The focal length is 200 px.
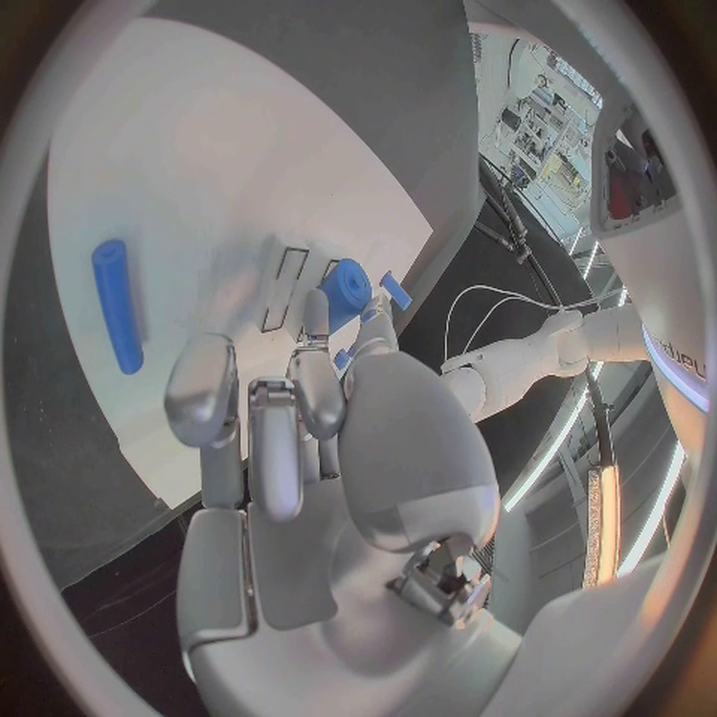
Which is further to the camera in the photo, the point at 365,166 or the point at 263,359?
the point at 263,359

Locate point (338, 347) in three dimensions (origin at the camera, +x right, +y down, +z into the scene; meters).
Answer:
(-0.019, -0.012, 0.297)

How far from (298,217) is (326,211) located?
23mm

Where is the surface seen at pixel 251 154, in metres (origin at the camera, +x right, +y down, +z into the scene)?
(-0.044, -0.072, 0.065)

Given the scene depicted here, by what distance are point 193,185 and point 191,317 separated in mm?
59

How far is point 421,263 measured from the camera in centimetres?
36.9

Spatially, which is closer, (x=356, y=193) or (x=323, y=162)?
(x=323, y=162)

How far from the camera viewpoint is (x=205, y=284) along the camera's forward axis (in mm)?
88

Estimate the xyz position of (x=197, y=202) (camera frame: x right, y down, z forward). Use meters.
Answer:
(-0.065, -0.053, 0.061)

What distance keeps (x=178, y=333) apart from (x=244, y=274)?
0.05 m

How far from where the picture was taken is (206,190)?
0.06 meters

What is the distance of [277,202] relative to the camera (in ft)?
0.30

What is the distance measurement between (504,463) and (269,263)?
1250 millimetres

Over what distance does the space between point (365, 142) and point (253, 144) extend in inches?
2.97

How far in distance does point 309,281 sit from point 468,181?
0.36 m

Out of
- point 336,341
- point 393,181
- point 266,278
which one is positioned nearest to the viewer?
point 266,278

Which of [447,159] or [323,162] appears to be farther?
[447,159]

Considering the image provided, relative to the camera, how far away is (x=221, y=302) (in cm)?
10.4

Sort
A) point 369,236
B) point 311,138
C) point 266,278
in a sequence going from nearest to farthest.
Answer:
point 311,138, point 266,278, point 369,236

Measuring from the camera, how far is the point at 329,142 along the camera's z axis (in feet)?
0.29

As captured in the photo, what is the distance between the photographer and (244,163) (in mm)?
66

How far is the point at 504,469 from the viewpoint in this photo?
846 mm

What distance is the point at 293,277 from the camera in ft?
0.40
